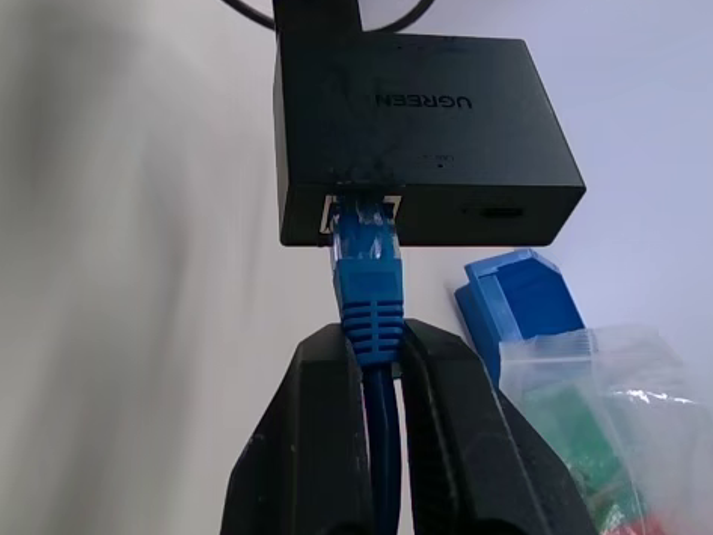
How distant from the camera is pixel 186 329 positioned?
0.22 m

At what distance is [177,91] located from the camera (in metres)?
0.29

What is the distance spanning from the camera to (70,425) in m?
0.16

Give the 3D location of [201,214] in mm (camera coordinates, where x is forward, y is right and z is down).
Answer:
(266, -71, -24)

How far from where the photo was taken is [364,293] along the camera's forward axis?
0.320ft

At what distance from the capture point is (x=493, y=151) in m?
0.12

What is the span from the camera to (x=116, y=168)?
23.1cm

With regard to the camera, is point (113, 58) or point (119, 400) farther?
point (113, 58)

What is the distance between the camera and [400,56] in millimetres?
133

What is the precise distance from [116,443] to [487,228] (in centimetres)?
12.5

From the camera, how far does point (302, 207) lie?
0.11 m

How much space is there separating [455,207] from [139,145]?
0.18 meters

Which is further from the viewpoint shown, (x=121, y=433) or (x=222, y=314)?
(x=222, y=314)

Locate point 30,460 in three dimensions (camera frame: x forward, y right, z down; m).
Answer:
(0.146, -0.085, 0.050)

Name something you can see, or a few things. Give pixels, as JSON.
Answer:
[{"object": "blue cable", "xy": [370, 281]}]

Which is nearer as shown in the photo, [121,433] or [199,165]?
[121,433]
